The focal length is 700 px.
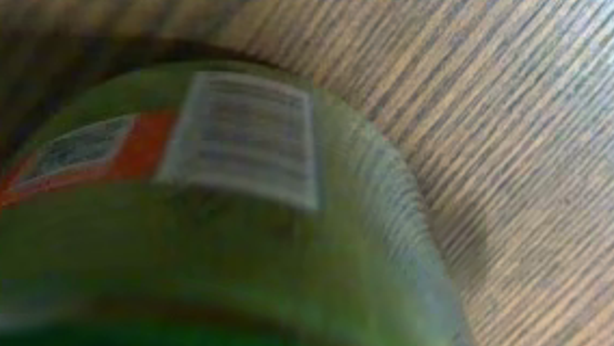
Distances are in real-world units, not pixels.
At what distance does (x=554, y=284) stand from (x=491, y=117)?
0.03 metres

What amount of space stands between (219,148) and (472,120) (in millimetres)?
49

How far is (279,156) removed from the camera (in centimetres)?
7.4

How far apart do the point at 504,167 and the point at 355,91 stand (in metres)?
0.03

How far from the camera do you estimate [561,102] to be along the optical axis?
4.16 inches

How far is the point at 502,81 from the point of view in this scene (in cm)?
10.4

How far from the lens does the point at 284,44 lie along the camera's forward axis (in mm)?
100

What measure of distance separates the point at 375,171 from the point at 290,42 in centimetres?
2.5

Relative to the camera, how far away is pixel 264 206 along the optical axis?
63 mm

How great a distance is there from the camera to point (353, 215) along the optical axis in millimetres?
71

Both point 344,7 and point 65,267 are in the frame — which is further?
point 344,7

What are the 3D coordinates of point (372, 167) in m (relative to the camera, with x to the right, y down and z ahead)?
(0.008, -0.001, 0.089)

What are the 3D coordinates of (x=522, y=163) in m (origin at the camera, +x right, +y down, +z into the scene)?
(0.033, -0.002, 0.110)

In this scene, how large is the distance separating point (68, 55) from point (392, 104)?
49 mm

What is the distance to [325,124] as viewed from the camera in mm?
89

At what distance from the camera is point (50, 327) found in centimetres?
4.7

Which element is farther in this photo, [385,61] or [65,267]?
[385,61]

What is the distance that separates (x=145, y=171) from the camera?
0.07 m

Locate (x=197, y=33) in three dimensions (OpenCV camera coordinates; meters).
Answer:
(-0.016, -0.020, 0.099)
